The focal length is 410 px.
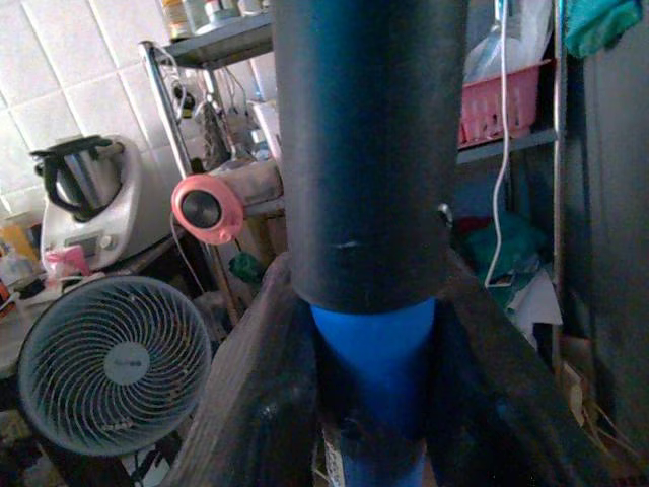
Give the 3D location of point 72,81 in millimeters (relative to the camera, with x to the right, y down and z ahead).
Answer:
(-797, -490, 1260)

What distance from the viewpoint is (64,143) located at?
3.419ft

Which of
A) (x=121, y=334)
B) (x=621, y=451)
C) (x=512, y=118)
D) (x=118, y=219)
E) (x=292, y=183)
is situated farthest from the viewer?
(x=118, y=219)

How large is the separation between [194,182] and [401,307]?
851mm

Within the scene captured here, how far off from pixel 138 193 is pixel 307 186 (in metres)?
1.199

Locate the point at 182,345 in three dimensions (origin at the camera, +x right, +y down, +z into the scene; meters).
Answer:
(-0.247, 0.180, 0.687)

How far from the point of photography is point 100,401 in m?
0.617

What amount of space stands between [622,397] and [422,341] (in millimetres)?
1051

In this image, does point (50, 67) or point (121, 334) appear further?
point (50, 67)

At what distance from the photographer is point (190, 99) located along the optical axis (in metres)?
1.072

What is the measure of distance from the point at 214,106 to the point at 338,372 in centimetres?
113.4

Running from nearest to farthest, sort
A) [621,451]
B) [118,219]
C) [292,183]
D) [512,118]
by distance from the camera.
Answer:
1. [292,183]
2. [512,118]
3. [621,451]
4. [118,219]

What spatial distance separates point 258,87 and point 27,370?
907mm

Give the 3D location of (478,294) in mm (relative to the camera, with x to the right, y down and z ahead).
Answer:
(26, 10, 70)

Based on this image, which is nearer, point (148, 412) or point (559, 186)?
point (148, 412)

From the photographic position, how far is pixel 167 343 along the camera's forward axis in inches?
26.67

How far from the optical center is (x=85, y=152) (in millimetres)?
1062

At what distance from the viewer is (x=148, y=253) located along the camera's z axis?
114.4 cm

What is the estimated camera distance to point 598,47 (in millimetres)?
642

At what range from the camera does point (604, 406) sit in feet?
3.139

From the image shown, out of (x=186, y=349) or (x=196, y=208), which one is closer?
(x=186, y=349)

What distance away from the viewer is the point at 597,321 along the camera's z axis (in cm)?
89.2
